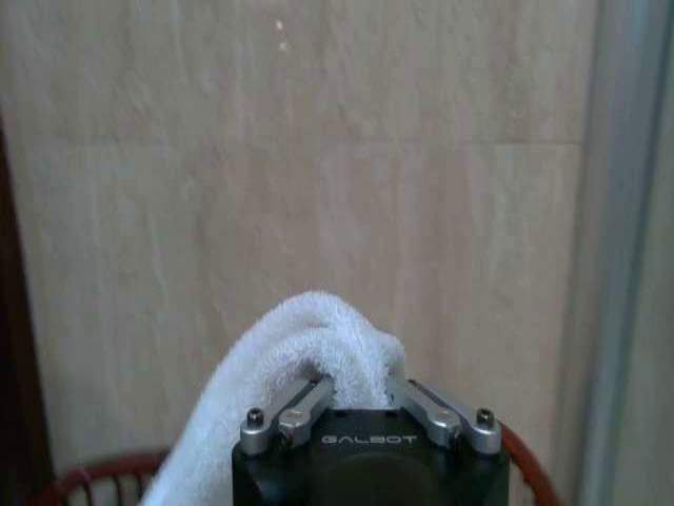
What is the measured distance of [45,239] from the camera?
30.0 centimetres

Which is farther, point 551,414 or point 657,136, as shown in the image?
point 551,414

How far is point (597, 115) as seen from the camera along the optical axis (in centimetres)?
32.1

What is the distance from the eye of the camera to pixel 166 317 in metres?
0.324

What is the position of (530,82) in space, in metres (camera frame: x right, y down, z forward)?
(0.186, -0.130, 0.329)

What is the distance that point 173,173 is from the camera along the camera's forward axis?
30.4 cm

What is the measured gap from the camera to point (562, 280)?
0.355 m

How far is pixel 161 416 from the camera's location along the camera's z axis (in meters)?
0.340

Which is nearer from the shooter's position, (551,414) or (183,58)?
(183,58)

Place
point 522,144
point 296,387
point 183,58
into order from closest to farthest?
1. point 296,387
2. point 183,58
3. point 522,144

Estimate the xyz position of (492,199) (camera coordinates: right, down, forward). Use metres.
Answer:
(0.154, -0.046, 0.343)

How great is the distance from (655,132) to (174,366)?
0.472 meters

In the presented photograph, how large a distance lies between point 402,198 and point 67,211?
30.3 cm

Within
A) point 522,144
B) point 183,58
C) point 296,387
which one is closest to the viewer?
point 296,387

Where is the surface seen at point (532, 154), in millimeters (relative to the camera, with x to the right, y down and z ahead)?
(194, -80, 340)

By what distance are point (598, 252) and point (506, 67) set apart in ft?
0.528

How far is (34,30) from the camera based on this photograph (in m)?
0.275

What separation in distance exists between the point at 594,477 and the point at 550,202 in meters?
0.215

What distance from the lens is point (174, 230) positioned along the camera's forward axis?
312 millimetres

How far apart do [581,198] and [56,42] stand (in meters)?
0.485

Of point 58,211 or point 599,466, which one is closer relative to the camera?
point 58,211

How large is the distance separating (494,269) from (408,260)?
94 millimetres

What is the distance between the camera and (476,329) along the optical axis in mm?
363
